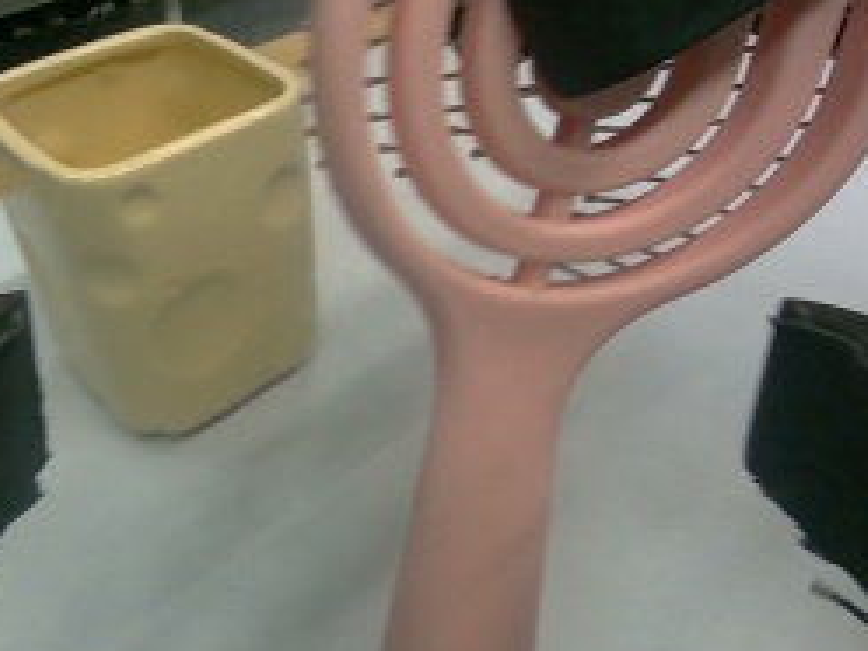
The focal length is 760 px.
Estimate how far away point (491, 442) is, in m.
0.121
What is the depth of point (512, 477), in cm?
12.1
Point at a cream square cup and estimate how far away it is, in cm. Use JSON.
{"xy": [138, 131], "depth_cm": 27.7}
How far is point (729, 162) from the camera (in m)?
0.105
